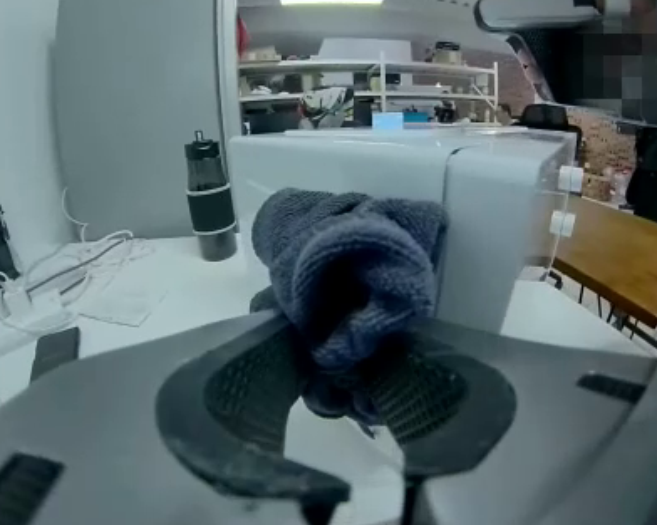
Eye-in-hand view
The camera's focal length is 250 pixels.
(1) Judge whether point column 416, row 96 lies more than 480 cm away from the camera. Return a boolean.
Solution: false
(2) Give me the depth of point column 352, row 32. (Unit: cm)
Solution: I'd estimate 257 cm.
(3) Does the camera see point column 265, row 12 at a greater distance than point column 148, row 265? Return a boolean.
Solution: true
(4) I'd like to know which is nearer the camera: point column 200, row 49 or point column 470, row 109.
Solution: Going with point column 200, row 49.
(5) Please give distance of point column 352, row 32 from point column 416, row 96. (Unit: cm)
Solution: About 134 cm, straight-line.
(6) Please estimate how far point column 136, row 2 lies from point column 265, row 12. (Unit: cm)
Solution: Approximately 331 cm.
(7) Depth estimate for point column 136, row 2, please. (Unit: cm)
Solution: It's 33 cm away.
